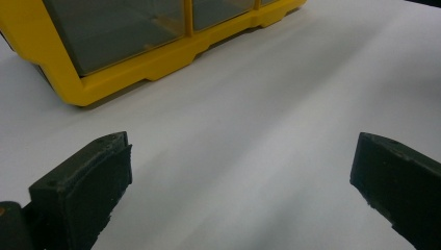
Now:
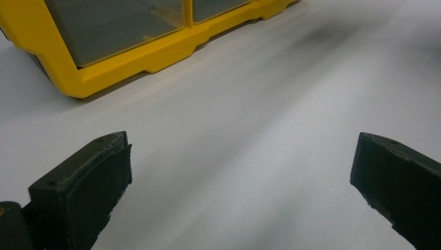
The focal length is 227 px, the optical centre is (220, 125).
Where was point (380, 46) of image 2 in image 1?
[378, 52]
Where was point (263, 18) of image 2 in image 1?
[262, 26]
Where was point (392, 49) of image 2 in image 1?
[391, 55]
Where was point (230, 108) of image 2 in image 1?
[230, 115]
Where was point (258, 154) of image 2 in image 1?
[258, 161]
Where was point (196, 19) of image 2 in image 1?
[195, 28]
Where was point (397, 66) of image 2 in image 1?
[396, 72]
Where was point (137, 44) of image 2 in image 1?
[138, 53]
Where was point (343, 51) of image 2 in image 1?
[342, 58]
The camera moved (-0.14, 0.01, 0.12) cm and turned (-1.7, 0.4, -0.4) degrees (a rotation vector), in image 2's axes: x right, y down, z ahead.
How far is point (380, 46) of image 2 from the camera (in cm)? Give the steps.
In image 1: (378, 52)
Lens distortion: small
Corrected for the turn = (378, 52) rotated by (1.7, -0.4, 0.4) degrees = (378, 46)
Shift in x = 378 − 380 = -2 px, too small to triangulate
Depth ≈ 29.3 cm
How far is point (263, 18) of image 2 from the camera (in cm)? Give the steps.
In image 1: (262, 26)
Lens distortion: small
Corrected for the turn = (262, 26) rotated by (1.7, -0.4, 0.4) degrees = (262, 18)
Shift in x = 262 − 263 = -1 px, too small to triangulate
Depth ≈ 31.6 cm
